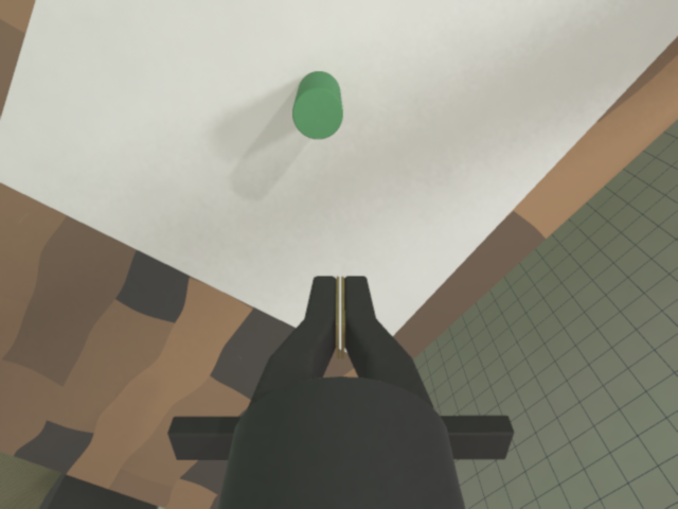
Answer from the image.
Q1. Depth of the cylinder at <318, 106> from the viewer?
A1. 24.4 cm

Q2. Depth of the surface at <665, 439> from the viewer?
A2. 49.1 cm

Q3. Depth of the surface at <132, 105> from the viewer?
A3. 29.4 cm

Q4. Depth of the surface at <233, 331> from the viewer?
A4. 39.3 cm

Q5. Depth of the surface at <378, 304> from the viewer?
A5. 38.2 cm

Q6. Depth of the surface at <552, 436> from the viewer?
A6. 60.2 cm

